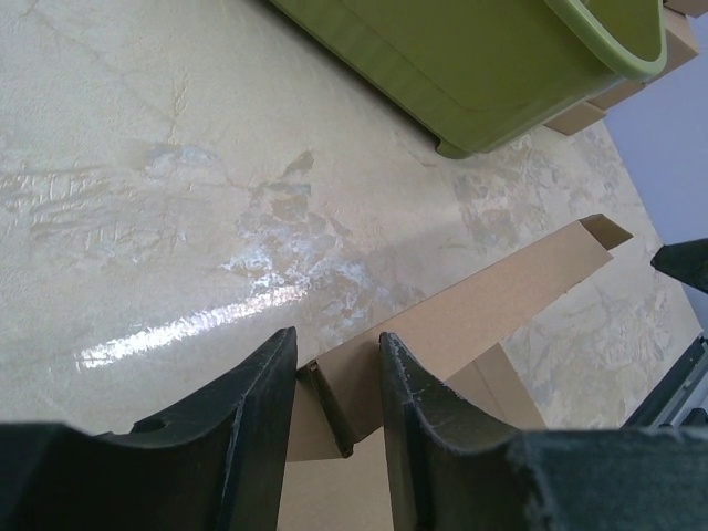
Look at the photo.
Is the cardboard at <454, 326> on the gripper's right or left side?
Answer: Right
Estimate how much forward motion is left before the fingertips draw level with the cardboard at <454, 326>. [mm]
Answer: 15 mm
